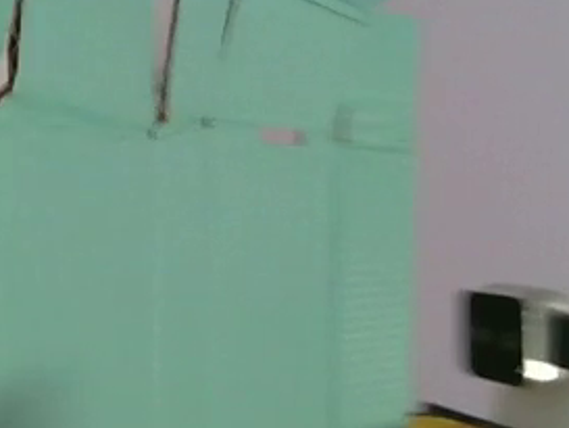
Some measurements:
Looking at this photo, is pixel (557, 416) or pixel (507, 145) farther from where the picture was taken?
That would be pixel (507, 145).
Looking at this photo, is pixel (503, 13) or pixel (515, 410) farther from where the picture was taken?
That would be pixel (503, 13).
Let me know the depth of pixel (530, 111). Give it in inches. A rough figure will do.
I'd say 30 in.
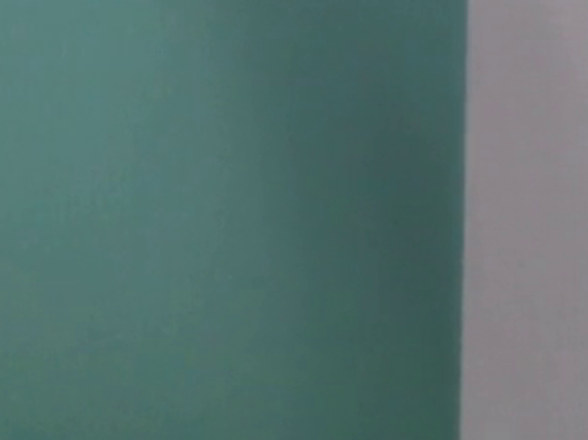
Looking at this photo, is pixel (303, 403) or pixel (472, 232) farther from where the picture was taken?
That would be pixel (472, 232).
Looking at this photo, is pixel (470, 146) or pixel (453, 57) farther from where the picture was taken?
That would be pixel (470, 146).
Let me know the depth of pixel (490, 2). Give it in inches. A rough figure will do.
I'd say 7 in.
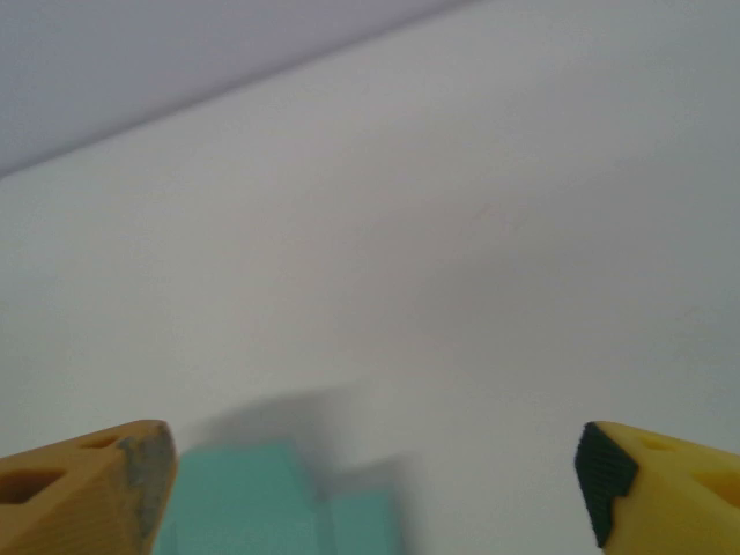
Looking at this photo, is pixel (273, 419) or pixel (537, 45) farther from where the picture was taken?
That would be pixel (537, 45).
Looking at this photo, is pixel (422, 460) or pixel (604, 200) farther from where the picture was taken?
That would be pixel (604, 200).
Let me know the depth of pixel (0, 193). Give it in inches. A rough figure will do.
I'd say 21 in.
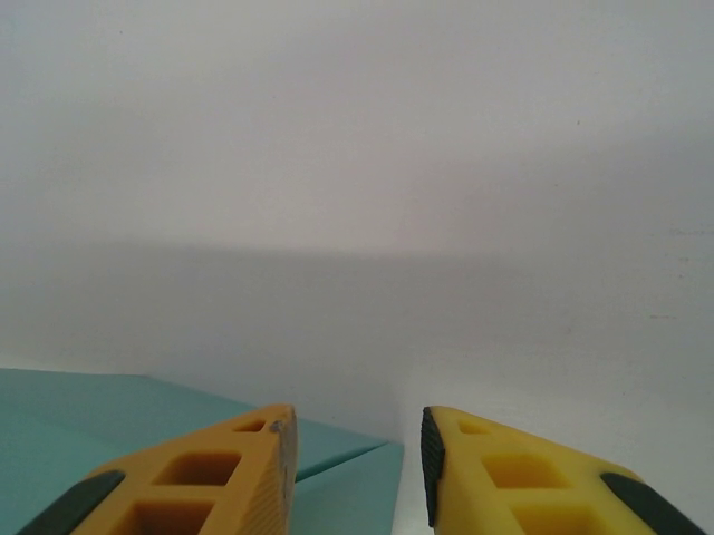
Looking at this photo, is pixel (638, 448) or pixel (49, 269) farther from where the picture was taken?
That would be pixel (49, 269).
Looking at this photo, is pixel (623, 17) or pixel (27, 172) farther from where the picture was taken?
That would be pixel (27, 172).
Let me know the depth of pixel (537, 451). Give it in inches. A rough figure will do.
I'd say 3 in.
